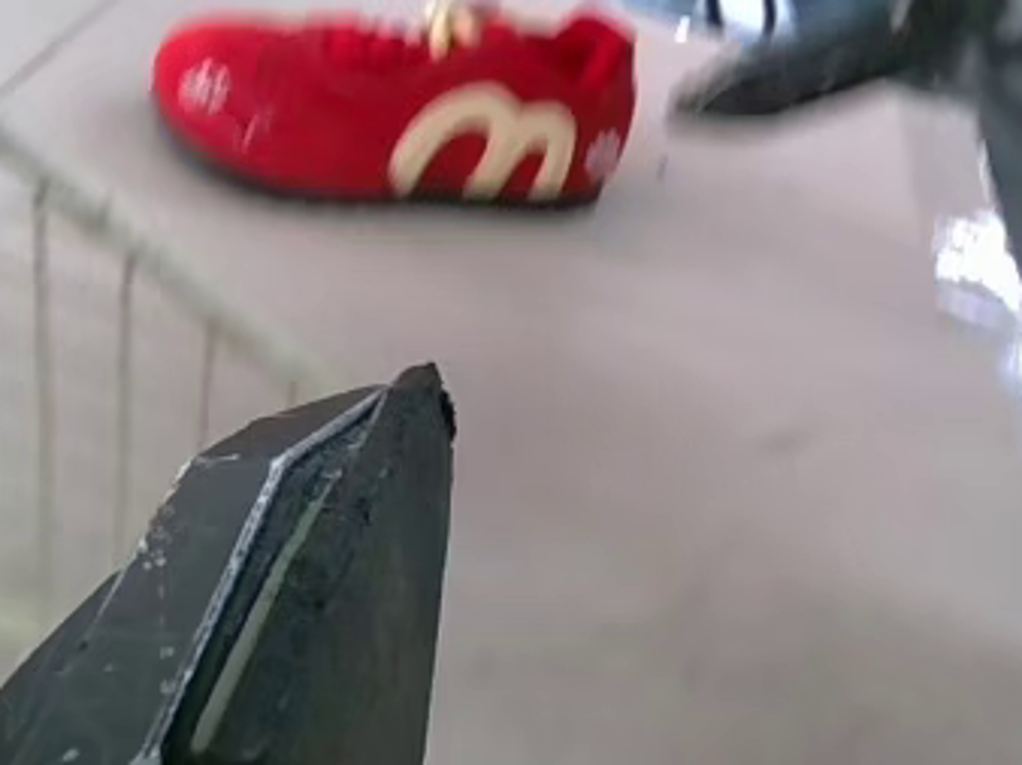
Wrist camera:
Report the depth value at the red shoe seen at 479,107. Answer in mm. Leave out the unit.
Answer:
395
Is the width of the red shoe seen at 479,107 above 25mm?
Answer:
yes
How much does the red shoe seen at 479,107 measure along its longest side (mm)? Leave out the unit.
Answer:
159
